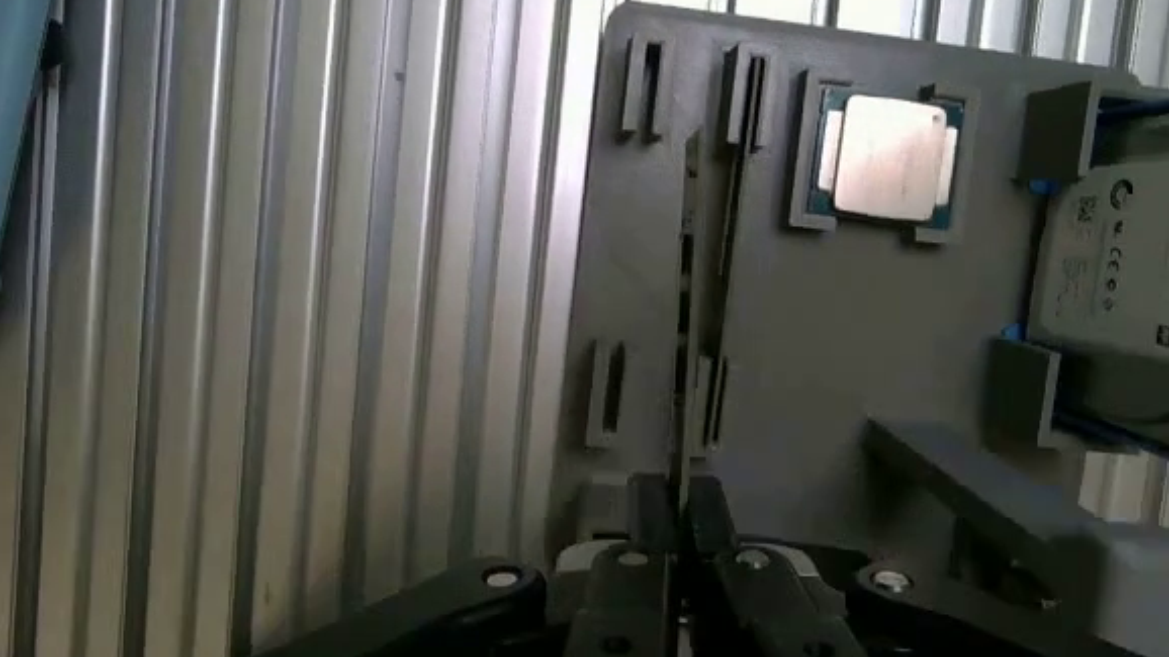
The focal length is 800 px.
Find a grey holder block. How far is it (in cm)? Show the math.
Pixel: (1060, 122)
Opposite edges: (1053, 181), (1065, 85)
Size in the image = √((1065 - 1053)² + (181 - 85)²) = 97 px
Physical size ≈ 3.3 cm
Depth = focal length · physical size / size in the image = 800 · 3.3 / 97 = 27.2 cm
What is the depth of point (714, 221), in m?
0.29
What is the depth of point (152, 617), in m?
0.30
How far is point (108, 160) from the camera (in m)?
0.29
